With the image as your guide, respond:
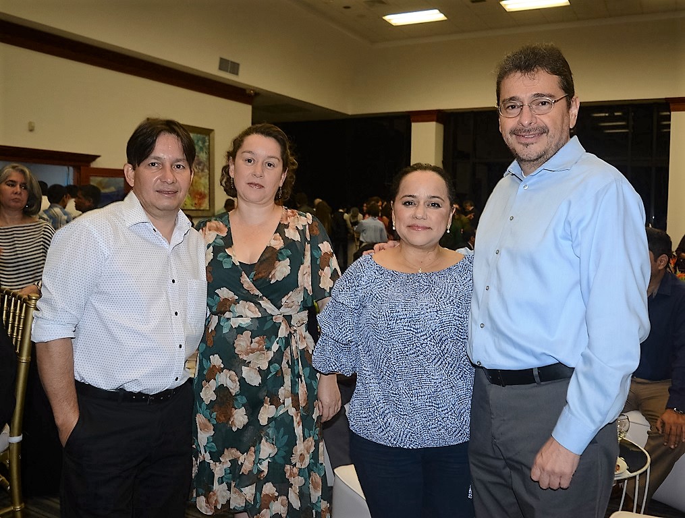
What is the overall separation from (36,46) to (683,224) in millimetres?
11883

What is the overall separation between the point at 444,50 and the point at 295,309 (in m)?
12.8

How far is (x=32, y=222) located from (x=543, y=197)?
4032mm

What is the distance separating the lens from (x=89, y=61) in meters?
8.88

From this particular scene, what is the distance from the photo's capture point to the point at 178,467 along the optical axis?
87.4 inches

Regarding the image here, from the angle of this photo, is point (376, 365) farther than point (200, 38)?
No

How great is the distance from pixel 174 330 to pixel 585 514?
1372 mm

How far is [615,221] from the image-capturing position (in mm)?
1562

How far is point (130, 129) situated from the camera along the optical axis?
9.62m

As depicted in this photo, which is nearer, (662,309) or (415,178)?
(415,178)

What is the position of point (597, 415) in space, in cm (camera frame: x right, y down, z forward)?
(63, 39, 154)

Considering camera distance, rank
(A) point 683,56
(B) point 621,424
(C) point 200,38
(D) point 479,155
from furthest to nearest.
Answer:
1. (D) point 479,155
2. (A) point 683,56
3. (C) point 200,38
4. (B) point 621,424

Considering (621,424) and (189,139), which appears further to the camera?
(621,424)

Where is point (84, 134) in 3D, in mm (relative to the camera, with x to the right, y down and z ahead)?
(-3702, -1788, 8930)

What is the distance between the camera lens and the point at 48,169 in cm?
855

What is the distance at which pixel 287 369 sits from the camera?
7.95 feet

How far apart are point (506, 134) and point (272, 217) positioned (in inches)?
42.2

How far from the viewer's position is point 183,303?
2176 mm

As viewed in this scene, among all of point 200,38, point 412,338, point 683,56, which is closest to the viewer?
point 412,338

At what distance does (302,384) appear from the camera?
2459mm

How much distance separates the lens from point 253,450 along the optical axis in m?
2.41

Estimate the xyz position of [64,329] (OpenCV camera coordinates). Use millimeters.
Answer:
(-872, 221, 1949)

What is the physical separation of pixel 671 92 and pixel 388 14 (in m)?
5.84
